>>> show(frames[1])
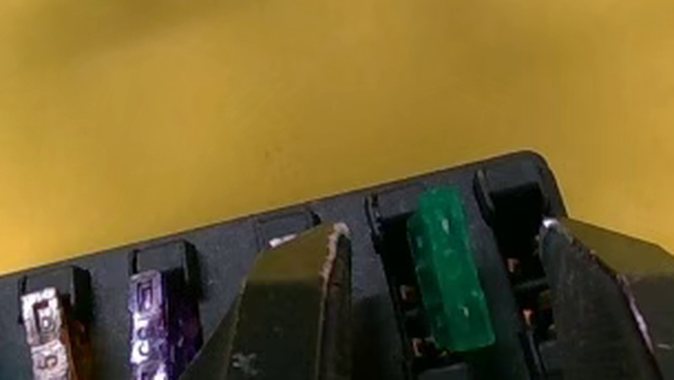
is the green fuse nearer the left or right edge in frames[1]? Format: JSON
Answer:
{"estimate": "right"}
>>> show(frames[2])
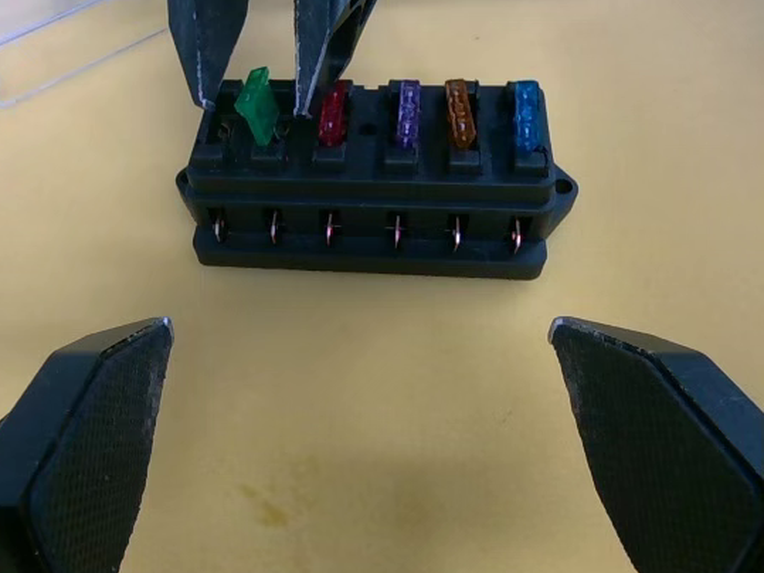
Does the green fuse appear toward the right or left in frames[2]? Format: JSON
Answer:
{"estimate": "left"}
